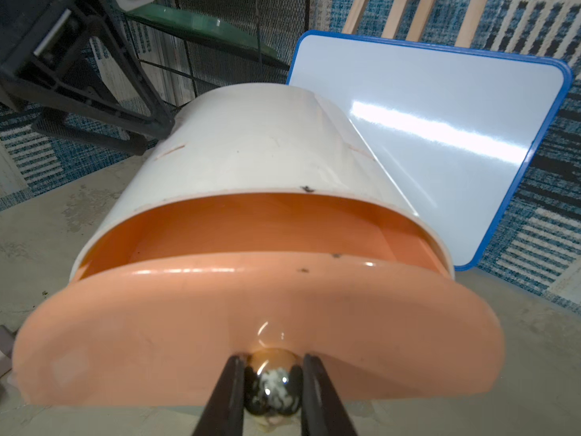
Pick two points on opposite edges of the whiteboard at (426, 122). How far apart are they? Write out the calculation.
Actual size ≈ 30.6 cm
Endpoints: (294, 53), (523, 173)
Apparent size = √((523 − 294)² + (173 − 53)²) = 259 px
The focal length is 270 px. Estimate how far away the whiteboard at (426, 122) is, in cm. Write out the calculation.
Depth = focal length × actual size ÷ apparent size = 270 × 30.6 ÷ 259 = 31.9 cm
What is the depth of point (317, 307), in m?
0.09
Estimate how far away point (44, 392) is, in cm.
10.6
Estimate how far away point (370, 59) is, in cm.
33.2
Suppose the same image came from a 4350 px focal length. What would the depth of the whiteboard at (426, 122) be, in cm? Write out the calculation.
Depth = focal length × actual size ÷ apparent size = 4350 × 30.6 ÷ 259 = 513.9 cm
